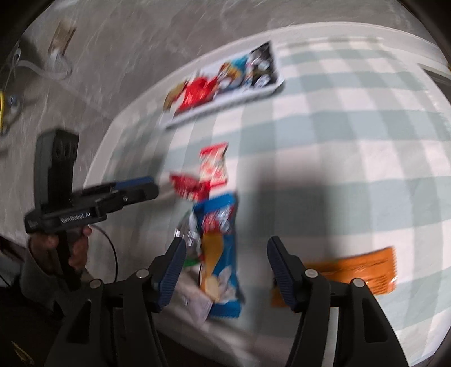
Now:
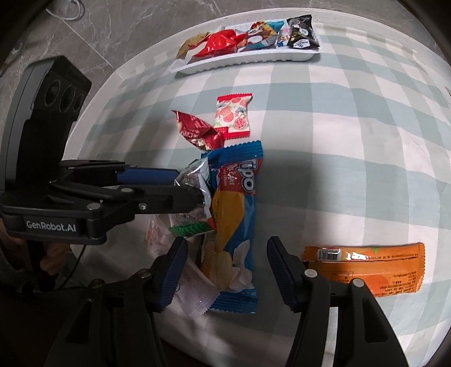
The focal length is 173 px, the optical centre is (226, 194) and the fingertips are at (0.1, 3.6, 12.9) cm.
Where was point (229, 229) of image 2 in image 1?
[214, 259]
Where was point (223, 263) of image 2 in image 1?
[213, 283]
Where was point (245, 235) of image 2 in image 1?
[227, 262]
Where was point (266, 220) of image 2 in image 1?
[243, 249]
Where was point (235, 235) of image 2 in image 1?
[219, 263]
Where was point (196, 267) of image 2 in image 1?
[198, 287]
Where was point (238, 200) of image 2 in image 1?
[218, 239]
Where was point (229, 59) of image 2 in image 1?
[206, 109]
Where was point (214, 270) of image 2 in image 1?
[207, 289]
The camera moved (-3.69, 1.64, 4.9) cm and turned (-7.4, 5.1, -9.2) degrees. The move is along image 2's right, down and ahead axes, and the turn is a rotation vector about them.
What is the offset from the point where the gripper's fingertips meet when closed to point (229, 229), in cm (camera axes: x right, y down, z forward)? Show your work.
Match in image 1: (214, 259)
Lens distortion: small
With the camera's turn undone = (214, 259) rotated by (7.4, -5.1, 9.2) degrees = (191, 231)
Parallax in x = 191 - 229 = -38 px
Pixels from centre = 191 - 226 = -35 px
Depth = (focal length * move right - pixels from centre * move ahead) / parallax = (173 * (-3.69) - (-35) * 4.9) / (-38) = (-638.37 - (-171.5)) / (-38) = -466.87 / (-38) = 12.3 cm
Right of the camera = (x - centre x) * depth / focal length = (229 - 226) * 12.3 / 173 = 0.2 cm
Down from the camera = (y - centre y) * depth / focal length = (229 - 194) * 12.3 / 173 = 2.5 cm
Offset = (right, down, depth) - fingertips = (0.2, 2.5, 12.3) - (0.1, 3.6, 12.9) = (0.1, -1.1, -0.6) cm
Between the fingers? maybe
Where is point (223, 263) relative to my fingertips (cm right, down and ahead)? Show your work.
Match in image 1: (213, 283)
Lens distortion: too large to triangulate
Depth ~ 11.0 cm
Right of the camera ~ -0.2 cm
Down from the camera ~ 4.6 cm
Offset = (right, down, depth) - fingertips = (-0.2, 4.6, 11.0) - (0.1, 3.6, 12.9) = (-0.3, 1.0, -1.9) cm
Between the fingers? yes
